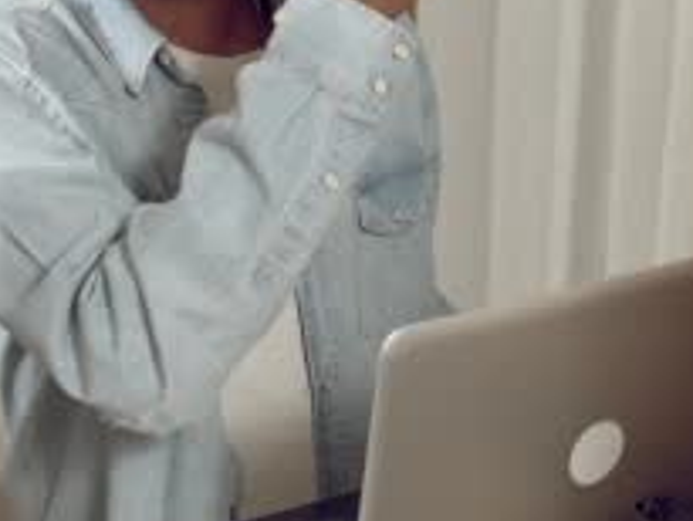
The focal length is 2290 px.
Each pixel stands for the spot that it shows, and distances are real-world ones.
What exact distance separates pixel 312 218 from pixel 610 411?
0.31 meters

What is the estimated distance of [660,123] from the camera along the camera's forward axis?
2.69 m

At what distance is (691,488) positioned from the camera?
153 centimetres

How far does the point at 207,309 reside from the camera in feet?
5.31

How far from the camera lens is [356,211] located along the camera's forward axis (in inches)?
76.0

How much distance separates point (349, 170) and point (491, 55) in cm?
121

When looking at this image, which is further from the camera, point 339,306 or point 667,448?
point 339,306

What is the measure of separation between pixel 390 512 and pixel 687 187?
1367 mm

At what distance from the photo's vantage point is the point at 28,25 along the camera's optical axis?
5.82 feet

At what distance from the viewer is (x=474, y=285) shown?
9.51ft

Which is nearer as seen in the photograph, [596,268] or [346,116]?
[346,116]

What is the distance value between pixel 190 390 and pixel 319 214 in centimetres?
16

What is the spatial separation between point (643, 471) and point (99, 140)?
1.77 feet

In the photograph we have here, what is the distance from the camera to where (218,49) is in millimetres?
1901

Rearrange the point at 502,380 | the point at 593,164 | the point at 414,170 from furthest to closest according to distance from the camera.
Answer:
the point at 593,164 → the point at 414,170 → the point at 502,380

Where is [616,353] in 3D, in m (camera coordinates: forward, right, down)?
(1.42, 0.17, 0.06)

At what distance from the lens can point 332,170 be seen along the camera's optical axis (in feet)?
5.41

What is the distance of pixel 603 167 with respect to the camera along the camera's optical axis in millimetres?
2777

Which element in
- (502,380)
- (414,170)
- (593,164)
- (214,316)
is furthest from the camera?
(593,164)

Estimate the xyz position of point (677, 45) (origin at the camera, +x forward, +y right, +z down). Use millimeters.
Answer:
(2632, 381, -247)

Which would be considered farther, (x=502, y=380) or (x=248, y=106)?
(x=248, y=106)

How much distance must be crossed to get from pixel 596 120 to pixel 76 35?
3.60ft

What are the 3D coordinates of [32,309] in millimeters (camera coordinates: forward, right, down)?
(1634, -225, 35)
